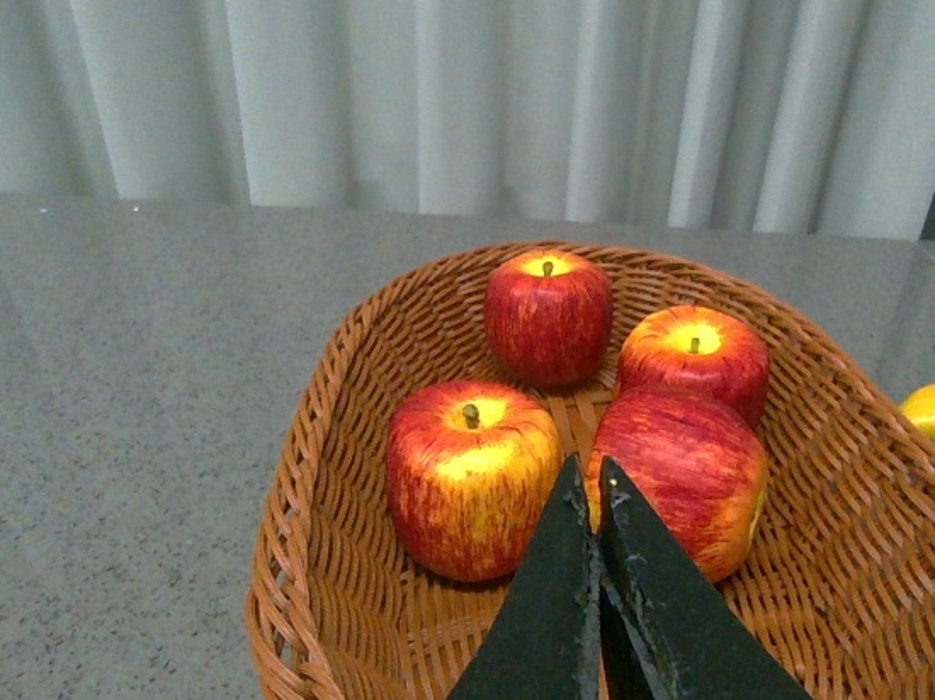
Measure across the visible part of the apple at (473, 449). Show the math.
Physical size ≈ 7.4 cm
Endpoints: (424, 564), (501, 384)
Apparent size = sqrt((501 - 424)^2 + (564 - 384)^2) = 196 px
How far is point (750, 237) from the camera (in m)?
0.64
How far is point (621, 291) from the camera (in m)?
0.41
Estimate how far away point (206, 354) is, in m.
0.42
